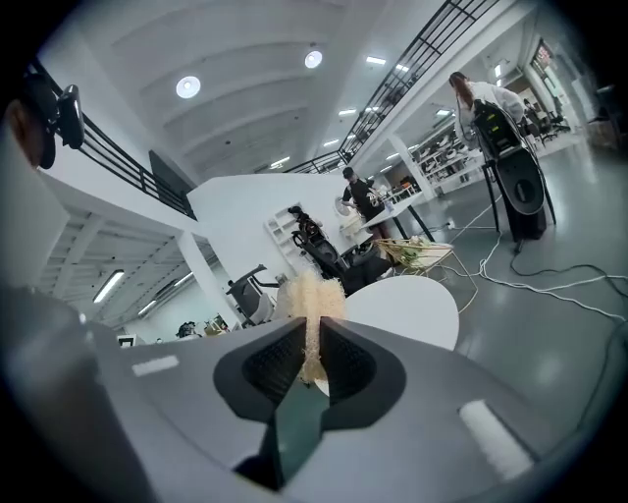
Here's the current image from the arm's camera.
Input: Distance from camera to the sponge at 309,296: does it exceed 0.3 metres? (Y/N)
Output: N
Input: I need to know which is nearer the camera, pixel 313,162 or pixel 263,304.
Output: pixel 263,304
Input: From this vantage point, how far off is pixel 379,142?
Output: ~4.23 metres
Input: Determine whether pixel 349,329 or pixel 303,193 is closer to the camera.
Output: pixel 349,329
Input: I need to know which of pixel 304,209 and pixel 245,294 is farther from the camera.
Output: pixel 304,209
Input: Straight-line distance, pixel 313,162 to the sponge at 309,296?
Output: ~6.84 metres
